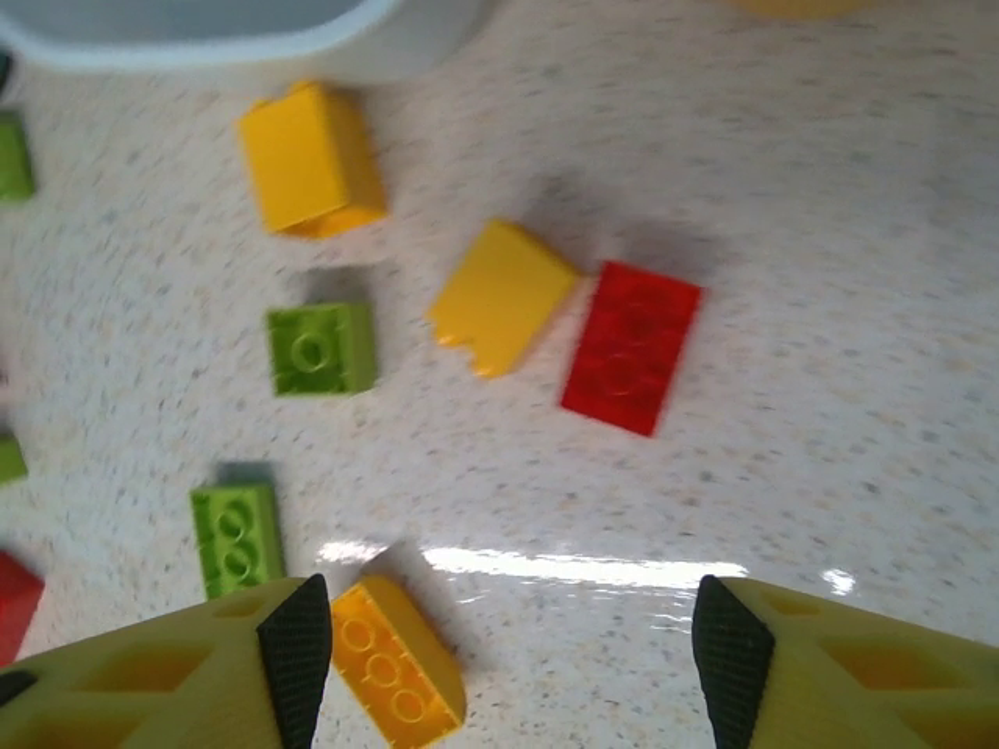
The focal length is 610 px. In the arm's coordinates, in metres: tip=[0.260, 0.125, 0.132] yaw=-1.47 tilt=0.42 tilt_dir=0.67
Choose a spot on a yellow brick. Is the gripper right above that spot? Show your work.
Yellow brick: pixel (314, 170)
Where the gripper would land: (594, 442)
Error right in the picture ≈ -0.084 m
Error up in the picture ≈ 0.091 m
Picture right, in the arm's axes = (cos(yaw), sin(yaw)) = (cos(-1.47), sin(-1.47)) = (0.101, -0.995)
Picture up, in the arm's axes = (-sin(yaw), cos(yaw)) = (0.995, 0.101)
Move = error right × picture right + error up × picture up = -0.084 × (0.101, -0.995) + 0.091 × (0.995, 0.101) = (0.082, 0.093) m
Target = tip + move = (0.260, 0.125) + (0.082, 0.093) = (0.342, 0.218) m
Length of the move = √(0.082² + 0.093²) = 0.124 m
Lined up (within 0.02 m)? 0.124 ≥ 0.02, so no
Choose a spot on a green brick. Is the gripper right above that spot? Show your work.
Green brick: pixel (11, 461)
Where the gripper would land: (594, 442)
Error right in the picture ≈ -0.264 m
Error up in the picture ≈ -0.019 m
Picture right, in the arm's axes = (cos(yaw), sin(yaw)) = (cos(-1.47), sin(-1.47)) = (0.101, -0.995)
Picture up, in the arm's axes = (-sin(yaw), cos(yaw)) = (0.995, 0.101)
Move = error right × picture right + error up × picture up = -0.264 × (0.101, -0.995) + (-0.019) × (0.995, 0.101) = (-0.046, 0.261) m
Target = tip + move = (0.260, 0.125) + (-0.046, 0.261) = (0.214, 0.386) m
Length of the move = √((-0.046)² + 0.261²) = 0.265 m
Lined up (within 0.02 m)? 0.265 ≥ 0.02, so no
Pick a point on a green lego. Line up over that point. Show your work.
Green lego: pixel (238, 531)
Where the gripper would land: (594, 442)
Error right in the picture ≈ -0.143 m
Error up in the picture ≈ -0.041 m
Picture right, in the arm's axes = (cos(yaw), sin(yaw)) = (cos(-1.47), sin(-1.47)) = (0.101, -0.995)
Picture up, in the arm's axes = (-sin(yaw), cos(yaw)) = (0.995, 0.101)
Move = error right × picture right + error up × picture up = -0.143 × (0.101, -0.995) + (-0.041) × (0.995, 0.101) = (-0.055, 0.138) m
Target = tip + move = (0.260, 0.125) + (-0.055, 0.138) = (0.205, 0.263) m
Length of the move = √((-0.055)² + 0.138²) = 0.149 m
Lined up before moving (within 0.02 m)? 0.149 ≥ 0.02, so no
